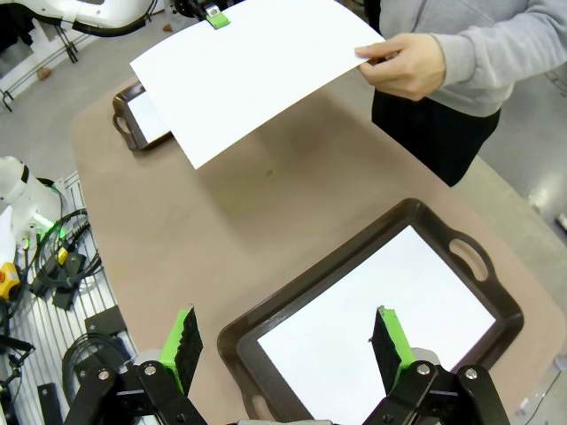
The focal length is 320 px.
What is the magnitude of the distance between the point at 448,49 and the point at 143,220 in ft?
1.907

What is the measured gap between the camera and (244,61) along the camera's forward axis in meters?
0.370

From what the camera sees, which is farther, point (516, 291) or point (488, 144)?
point (488, 144)

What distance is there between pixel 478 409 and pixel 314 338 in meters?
0.376

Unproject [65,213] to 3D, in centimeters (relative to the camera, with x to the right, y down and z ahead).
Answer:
(-61.0, -1.6, 74.4)

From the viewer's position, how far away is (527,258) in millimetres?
1280

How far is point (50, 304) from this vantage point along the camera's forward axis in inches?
25.34

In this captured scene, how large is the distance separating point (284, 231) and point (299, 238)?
2.8 centimetres

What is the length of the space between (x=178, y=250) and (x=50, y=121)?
107.96 inches

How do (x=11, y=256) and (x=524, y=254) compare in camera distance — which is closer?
(x=11, y=256)

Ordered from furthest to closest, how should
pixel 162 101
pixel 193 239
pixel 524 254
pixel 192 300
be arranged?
1. pixel 524 254
2. pixel 193 239
3. pixel 192 300
4. pixel 162 101

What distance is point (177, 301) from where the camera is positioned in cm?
48.3

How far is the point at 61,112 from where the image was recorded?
227.5 cm

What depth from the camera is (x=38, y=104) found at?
246.4cm

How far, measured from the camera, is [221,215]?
0.552m

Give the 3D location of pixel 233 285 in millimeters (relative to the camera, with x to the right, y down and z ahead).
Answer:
(-80, 103, 487)

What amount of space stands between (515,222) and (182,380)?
178.8 centimetres

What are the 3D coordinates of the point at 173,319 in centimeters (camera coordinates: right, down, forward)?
(-17.6, 15.8, 47.0)

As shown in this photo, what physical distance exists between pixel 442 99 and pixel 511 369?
0.550 metres

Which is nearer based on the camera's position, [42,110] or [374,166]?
[374,166]

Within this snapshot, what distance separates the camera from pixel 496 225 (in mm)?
1386

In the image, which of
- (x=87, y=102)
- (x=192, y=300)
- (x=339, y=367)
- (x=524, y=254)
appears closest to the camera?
(x=339, y=367)

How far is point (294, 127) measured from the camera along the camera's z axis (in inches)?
25.01
